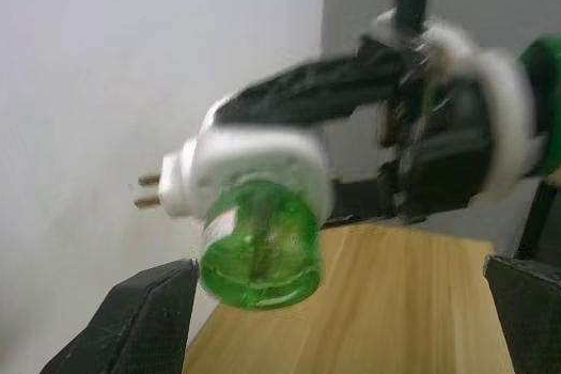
Q: For a two-finger grasp, how wide is the green bottle? Reply in plain English.
A: 1.3 inches, roughly.
Q: distance from camera to the label? Reply in plain English.
A: Somewhere near 4.8 inches.
Q: What depth does the camera see the mosquito repellent heater at? Reply in plain English.
A: Estimated at 5.2 inches.
Q: What's the as-the-crow-flies distance from the label to the green bottle? Reply in plain English.
A: My estimate is 0.5 inches.
